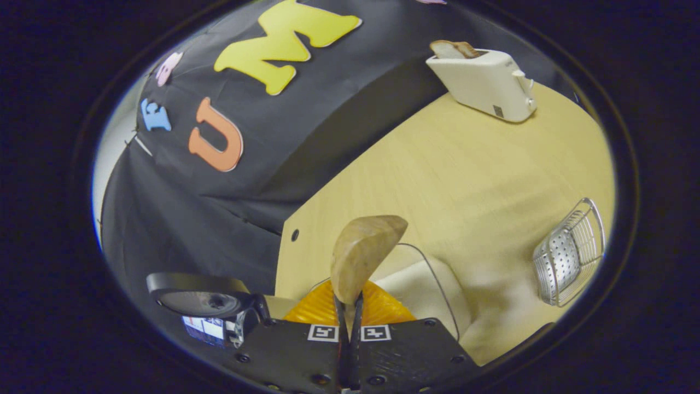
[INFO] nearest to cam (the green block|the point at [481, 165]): No green block in view.
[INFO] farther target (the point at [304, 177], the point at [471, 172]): The point at [304, 177].
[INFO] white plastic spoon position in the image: No white plastic spoon visible.
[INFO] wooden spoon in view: Yep.
